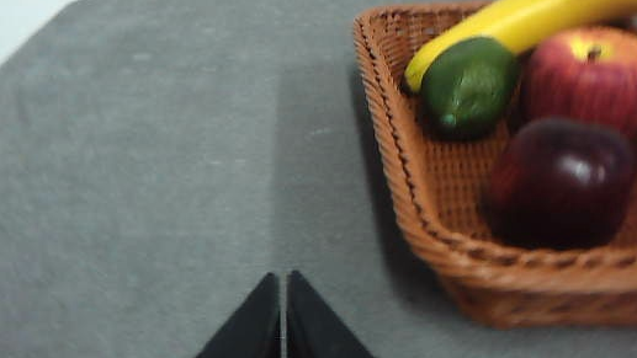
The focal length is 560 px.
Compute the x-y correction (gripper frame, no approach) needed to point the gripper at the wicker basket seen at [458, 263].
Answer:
2.5 in right, then 1.5 in down.
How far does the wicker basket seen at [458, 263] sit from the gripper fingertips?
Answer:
4.1 in.
